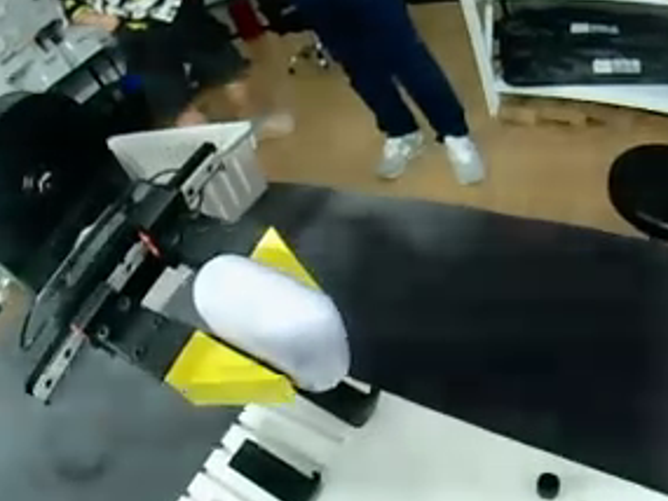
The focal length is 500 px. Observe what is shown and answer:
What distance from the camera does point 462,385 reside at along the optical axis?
0.28 metres

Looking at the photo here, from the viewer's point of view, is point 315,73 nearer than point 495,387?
No

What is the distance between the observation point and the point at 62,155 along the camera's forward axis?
177 mm

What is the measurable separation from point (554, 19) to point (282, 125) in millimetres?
1459

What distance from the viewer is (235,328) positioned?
150mm

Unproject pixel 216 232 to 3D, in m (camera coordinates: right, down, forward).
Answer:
(-0.050, -0.009, 0.211)

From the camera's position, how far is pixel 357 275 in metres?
0.39

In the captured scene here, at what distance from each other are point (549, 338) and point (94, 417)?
0.37 m

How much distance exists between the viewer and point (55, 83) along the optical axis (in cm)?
353.8

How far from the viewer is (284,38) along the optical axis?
13.254 feet

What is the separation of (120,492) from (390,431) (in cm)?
21.1

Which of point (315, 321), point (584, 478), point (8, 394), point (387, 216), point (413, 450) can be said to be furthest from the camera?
point (8, 394)

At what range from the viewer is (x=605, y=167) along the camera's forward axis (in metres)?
1.52

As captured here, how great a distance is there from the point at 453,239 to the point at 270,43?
13.743ft

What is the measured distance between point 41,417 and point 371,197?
38.9cm

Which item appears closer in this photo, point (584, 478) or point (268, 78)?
point (584, 478)

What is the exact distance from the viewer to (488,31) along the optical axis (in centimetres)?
182.6

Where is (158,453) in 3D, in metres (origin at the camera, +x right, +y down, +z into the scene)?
(-0.132, 0.145, 0.329)

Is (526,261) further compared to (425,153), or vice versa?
(425,153)

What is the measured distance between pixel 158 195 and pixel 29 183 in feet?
0.19

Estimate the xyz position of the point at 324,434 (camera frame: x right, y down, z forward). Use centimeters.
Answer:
(-0.6, 11.0, 28.3)

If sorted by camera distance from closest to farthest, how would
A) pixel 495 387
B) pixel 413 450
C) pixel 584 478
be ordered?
pixel 584 478, pixel 413 450, pixel 495 387

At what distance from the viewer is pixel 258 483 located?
0.816 feet
